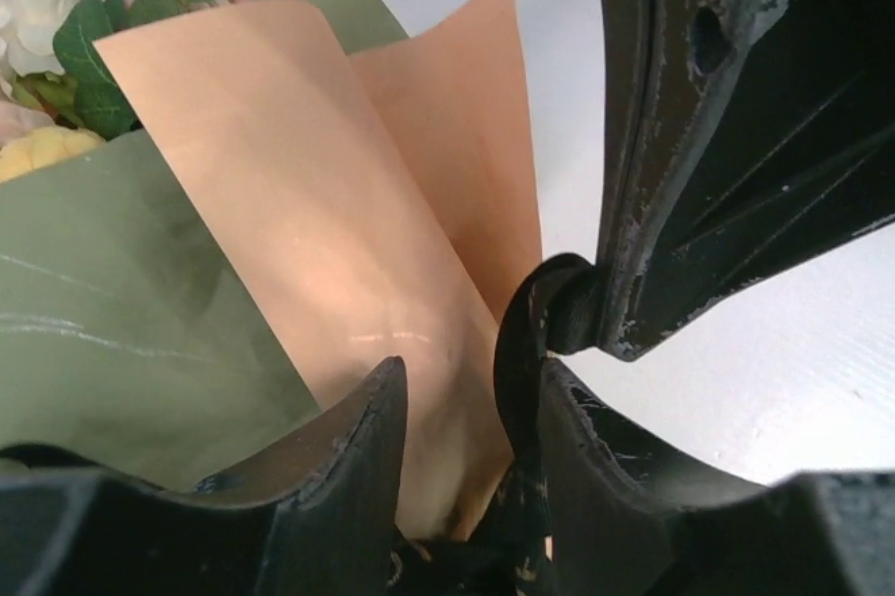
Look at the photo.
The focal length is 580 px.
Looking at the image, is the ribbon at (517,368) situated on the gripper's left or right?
Right.
